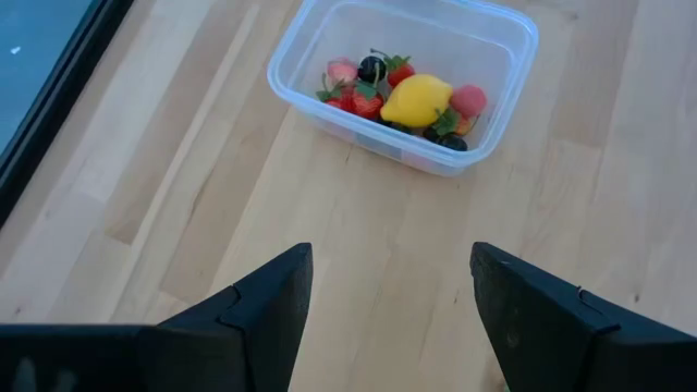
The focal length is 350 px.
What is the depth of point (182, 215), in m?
0.333
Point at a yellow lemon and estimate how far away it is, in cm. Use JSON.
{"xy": [419, 97], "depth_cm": 29.4}
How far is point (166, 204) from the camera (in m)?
0.338
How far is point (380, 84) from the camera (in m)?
0.320
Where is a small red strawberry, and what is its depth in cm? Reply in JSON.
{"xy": [400, 70], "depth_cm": 32.4}
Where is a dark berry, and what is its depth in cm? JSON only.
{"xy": [371, 64], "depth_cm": 32.2}
